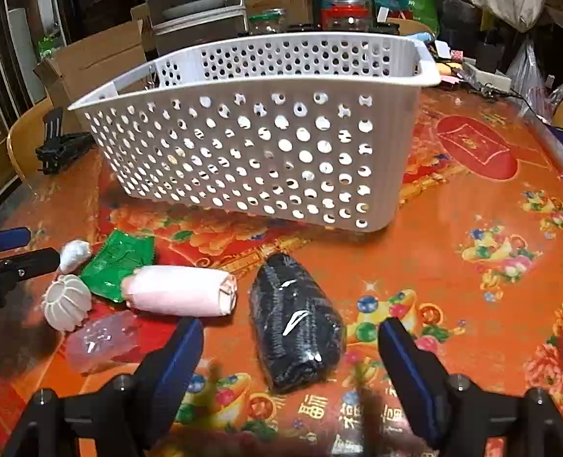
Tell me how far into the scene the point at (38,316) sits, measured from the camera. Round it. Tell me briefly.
The estimated depth of the point at (38,316) from the camera is 20 cm.
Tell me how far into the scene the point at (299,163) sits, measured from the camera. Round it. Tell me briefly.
The estimated depth of the point at (299,163) from the camera is 18 cm.
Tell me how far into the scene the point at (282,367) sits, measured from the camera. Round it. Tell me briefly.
The estimated depth of the point at (282,367) from the camera is 12 cm.
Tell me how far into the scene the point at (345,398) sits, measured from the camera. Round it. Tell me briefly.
The estimated depth of the point at (345,398) from the camera is 14 cm.
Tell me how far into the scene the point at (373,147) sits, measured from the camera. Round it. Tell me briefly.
The estimated depth of the point at (373,147) from the camera is 16 cm.
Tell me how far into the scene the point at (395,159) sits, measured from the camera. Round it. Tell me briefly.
The estimated depth of the point at (395,159) from the camera is 17 cm.
